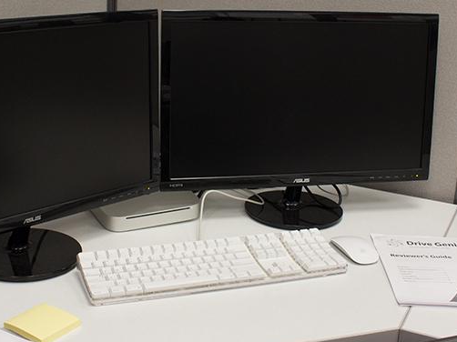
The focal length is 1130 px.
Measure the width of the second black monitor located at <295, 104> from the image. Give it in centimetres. 47.8 cm
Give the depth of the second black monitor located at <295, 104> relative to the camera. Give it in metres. 2.021 m
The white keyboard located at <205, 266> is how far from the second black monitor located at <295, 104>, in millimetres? 373 mm
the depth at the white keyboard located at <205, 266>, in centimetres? 184.4 cm
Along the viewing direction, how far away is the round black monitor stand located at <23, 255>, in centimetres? 191.5 cm
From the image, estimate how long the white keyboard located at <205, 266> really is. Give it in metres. 0.427 m
